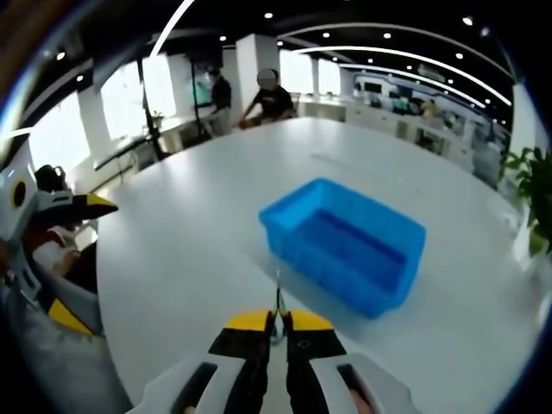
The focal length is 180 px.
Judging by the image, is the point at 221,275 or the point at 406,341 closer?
the point at 406,341

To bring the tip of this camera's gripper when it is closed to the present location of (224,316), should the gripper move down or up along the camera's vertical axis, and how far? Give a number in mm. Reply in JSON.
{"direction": "down", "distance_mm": 37}

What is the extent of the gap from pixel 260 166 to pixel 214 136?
202.3 cm

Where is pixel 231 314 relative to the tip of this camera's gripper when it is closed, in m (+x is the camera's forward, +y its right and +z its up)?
(0.041, -0.052, -0.035)

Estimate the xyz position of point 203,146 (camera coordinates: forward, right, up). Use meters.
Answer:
(0.639, -0.295, 0.293)

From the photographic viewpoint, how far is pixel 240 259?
22.2cm

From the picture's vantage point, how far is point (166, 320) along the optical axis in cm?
15.5

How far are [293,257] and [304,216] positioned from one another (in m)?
0.08

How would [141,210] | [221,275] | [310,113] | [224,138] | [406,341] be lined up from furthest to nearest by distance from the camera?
[310,113], [224,138], [141,210], [221,275], [406,341]

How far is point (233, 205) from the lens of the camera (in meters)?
0.31

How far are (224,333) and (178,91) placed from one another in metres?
4.47

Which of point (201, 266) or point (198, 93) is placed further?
point (198, 93)

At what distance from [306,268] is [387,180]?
320mm

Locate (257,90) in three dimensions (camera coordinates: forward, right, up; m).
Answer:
(3.056, -0.420, 2.653)

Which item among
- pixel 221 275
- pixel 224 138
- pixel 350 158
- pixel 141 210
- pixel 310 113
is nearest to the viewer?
pixel 221 275

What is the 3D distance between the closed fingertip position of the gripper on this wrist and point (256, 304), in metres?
0.06

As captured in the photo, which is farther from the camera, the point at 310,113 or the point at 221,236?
the point at 310,113

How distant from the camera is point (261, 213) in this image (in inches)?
7.90

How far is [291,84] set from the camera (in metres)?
3.96

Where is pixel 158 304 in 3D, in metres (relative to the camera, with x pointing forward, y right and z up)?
(0.168, -0.143, -0.101)

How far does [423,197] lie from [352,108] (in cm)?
242.8

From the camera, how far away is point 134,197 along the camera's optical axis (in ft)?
1.24

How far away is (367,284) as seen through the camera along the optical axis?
130mm

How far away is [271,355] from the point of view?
133 millimetres

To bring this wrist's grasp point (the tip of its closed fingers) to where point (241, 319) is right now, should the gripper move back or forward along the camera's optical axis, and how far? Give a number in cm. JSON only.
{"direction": "back", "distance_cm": 4.1}

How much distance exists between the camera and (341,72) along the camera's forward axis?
4294 mm

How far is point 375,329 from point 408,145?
835 millimetres
